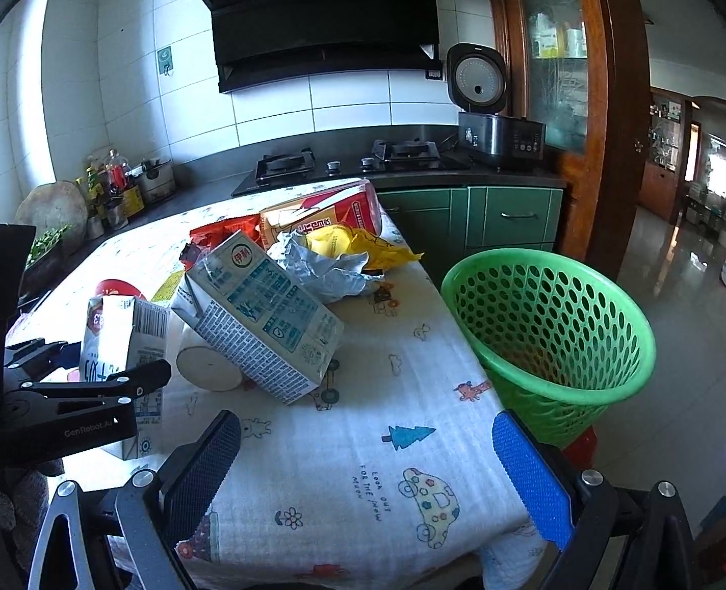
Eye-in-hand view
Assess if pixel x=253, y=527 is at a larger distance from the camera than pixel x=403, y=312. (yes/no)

no

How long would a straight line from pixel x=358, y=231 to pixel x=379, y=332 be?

8.8 cm

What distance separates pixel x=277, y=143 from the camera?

119.2 cm

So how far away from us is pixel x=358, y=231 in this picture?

26.5 cm

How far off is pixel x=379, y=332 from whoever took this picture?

26.5 cm

